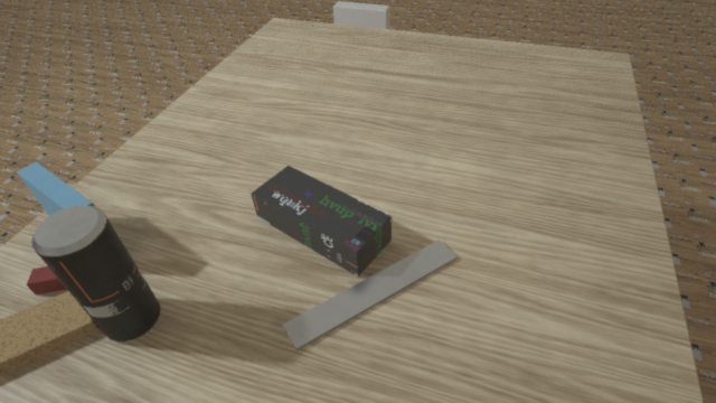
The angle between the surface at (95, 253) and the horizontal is 90°.
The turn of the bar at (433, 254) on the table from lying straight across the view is 32°.
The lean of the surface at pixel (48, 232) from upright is 90°.
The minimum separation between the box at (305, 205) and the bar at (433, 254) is 1 cm.
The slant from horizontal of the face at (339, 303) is 0°.
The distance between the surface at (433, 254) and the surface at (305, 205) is 15 cm.
